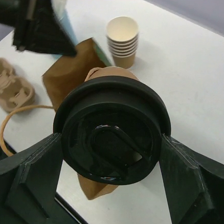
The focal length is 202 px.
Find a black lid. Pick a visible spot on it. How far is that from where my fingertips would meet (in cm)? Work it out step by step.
Where the fingertips would meet: pixel (107, 127), depth ≈ 14.9 cm
Black lid: pixel (111, 134), depth ≈ 13.8 cm
Ahead = object depth - fingertip depth = 13.8 - 14.9 = -1.1 cm
Right of the fingertips ≈ 0.3 cm
Down from the fingertips ≈ 0.3 cm
Total distance = √(ahead² + right² + down²) = √((-1.1)² + 0.3² + 0.3²) = 1.2 cm
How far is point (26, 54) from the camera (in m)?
0.72
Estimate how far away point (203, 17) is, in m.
0.70
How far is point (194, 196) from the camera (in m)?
0.08
